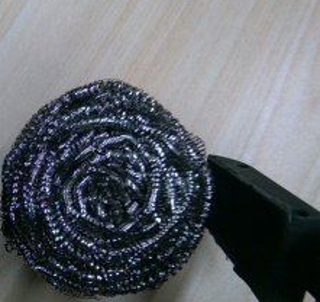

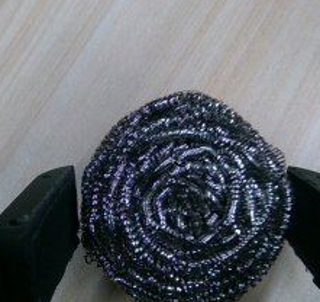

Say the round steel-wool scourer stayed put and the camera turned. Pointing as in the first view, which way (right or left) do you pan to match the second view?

Left

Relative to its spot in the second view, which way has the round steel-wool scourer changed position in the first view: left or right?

Left

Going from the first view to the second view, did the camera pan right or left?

Left

